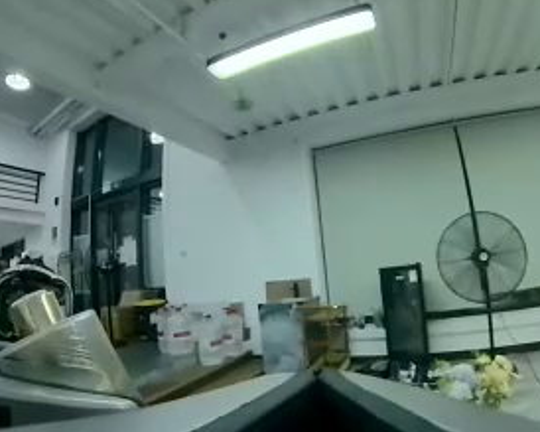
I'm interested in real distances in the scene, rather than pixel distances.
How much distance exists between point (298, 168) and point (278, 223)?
679 millimetres

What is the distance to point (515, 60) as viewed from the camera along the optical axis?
7.039 ft

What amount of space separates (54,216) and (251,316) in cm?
544.2

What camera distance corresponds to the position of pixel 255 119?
3409 mm

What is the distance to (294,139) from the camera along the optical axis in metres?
3.484

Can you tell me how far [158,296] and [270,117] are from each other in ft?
10.388

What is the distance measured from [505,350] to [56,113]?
864.0 centimetres

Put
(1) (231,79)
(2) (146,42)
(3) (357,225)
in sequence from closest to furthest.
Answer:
(2) (146,42) → (1) (231,79) → (3) (357,225)

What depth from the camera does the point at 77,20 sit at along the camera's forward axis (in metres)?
1.717

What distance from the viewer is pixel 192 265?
400.0 cm

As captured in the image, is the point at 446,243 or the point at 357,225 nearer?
the point at 446,243

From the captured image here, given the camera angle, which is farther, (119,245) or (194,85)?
(119,245)

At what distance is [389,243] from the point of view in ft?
9.997

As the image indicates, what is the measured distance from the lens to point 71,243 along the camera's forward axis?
613.9 centimetres

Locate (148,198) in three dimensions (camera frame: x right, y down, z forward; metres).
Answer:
(-2.090, -0.308, 5.108)

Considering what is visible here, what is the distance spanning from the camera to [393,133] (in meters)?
3.162

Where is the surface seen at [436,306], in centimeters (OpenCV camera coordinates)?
(170.8, 94.7, 272.7)
